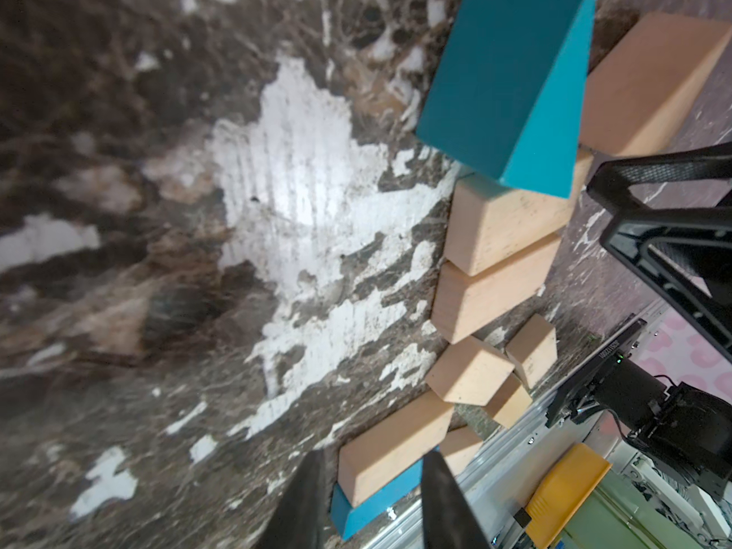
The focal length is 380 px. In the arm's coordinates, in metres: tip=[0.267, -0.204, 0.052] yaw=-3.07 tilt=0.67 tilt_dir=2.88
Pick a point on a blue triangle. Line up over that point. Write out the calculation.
Blue triangle: pixel (501, 73)
Spot straight below the gripper: (298, 359)
Gap right in the image ≈ 0.049 m
Gap up in the image ≈ 0.078 m
Image right, in the arm's axes = (cos(yaw), sin(yaw)) = (cos(-3.07), sin(-3.07)) = (-0.997, -0.072)
Image up, in the arm's axes = (-sin(yaw), cos(yaw)) = (0.072, -0.997)
Move = gap right × image right + gap up × image up = 0.049 × (-0.997, -0.072) + 0.078 × (0.072, -0.997) = (-0.043, -0.081) m
New position = tip + move = (0.267, -0.204) + (-0.043, -0.081) = (0.224, -0.285) m
Distance to move = √((-0.043)² + (-0.081)²) = 0.092 m
Already lined up (within 0.02 m)? 0.092 ≥ 0.02, so no
